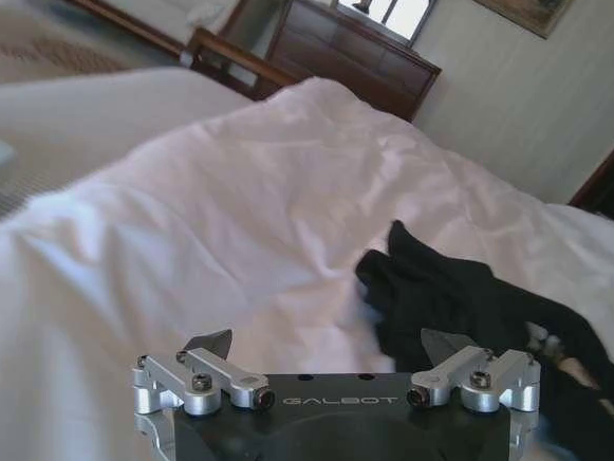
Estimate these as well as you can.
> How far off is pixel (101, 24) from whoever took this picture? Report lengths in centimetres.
~317.8 centimetres.
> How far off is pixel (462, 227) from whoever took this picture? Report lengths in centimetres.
~72.0 centimetres.
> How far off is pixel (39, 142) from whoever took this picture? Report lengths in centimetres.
~69.8 centimetres.
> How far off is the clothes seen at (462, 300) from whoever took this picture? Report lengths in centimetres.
~32.5 centimetres.
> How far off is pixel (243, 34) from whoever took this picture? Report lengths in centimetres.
~283.2 centimetres.
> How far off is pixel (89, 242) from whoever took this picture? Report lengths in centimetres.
~25.4 centimetres.
